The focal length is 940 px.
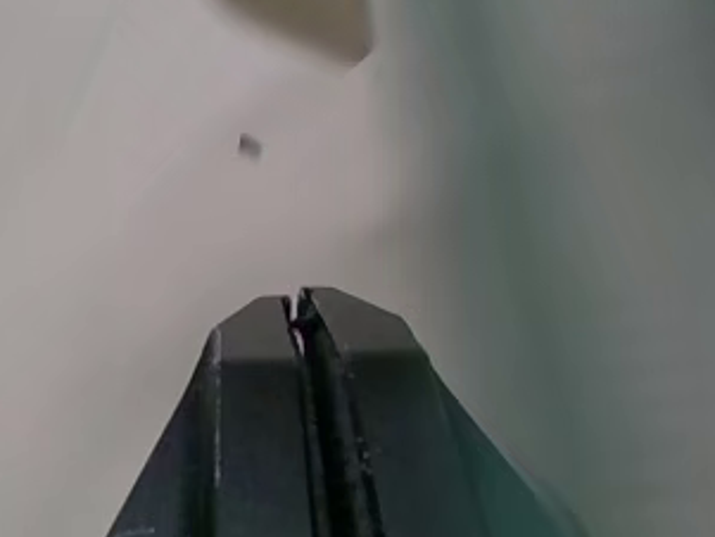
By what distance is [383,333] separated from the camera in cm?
8.0

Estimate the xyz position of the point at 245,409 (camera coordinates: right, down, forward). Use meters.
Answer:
(-0.009, 0.011, 0.072)

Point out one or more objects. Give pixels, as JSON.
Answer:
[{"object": "glass", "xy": [625, 155]}]

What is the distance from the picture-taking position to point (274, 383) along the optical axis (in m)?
0.075

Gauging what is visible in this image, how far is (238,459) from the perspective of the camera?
6.8 centimetres

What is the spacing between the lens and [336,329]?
0.262 feet

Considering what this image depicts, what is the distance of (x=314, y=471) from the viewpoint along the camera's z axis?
2.71 inches

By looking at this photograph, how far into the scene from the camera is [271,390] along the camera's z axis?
7.5 cm

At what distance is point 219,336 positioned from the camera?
8.2 centimetres

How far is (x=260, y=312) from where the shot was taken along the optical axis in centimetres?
8.9
